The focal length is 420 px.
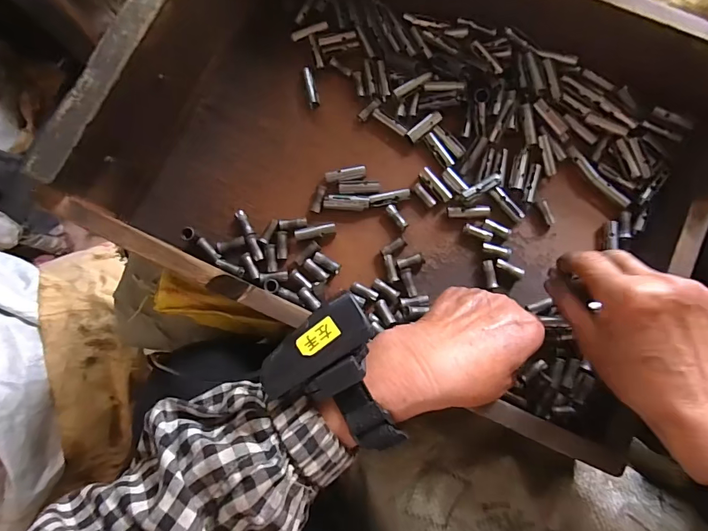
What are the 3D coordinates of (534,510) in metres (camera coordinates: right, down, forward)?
(0.144, 0.196, 0.336)

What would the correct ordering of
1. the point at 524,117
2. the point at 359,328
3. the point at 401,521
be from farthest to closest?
the point at 524,117, the point at 401,521, the point at 359,328

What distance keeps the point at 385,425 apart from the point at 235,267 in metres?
0.20

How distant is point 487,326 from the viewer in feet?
0.91

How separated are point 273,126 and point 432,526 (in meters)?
0.37

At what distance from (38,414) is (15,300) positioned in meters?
0.15

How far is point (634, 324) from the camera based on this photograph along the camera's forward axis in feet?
0.83

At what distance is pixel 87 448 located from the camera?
50.8cm

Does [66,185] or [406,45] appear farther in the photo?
[406,45]

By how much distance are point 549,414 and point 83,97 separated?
1.390ft

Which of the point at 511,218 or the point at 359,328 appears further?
the point at 511,218

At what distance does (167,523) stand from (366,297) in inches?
8.21

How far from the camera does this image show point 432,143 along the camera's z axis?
1.262 ft

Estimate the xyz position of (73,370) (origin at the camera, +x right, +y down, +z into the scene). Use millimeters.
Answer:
(-343, 129, 514)

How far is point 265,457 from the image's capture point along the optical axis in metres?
0.24

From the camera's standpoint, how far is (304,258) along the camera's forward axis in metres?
0.37

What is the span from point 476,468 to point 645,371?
155 millimetres

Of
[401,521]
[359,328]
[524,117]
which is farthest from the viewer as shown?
[524,117]

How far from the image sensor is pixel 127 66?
29.7cm

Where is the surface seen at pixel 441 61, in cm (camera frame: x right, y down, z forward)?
(7.9, -18.6, 38.1)

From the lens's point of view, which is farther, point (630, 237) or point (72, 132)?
point (630, 237)

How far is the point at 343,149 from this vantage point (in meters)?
0.40

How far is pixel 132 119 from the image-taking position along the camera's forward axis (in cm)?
32.8
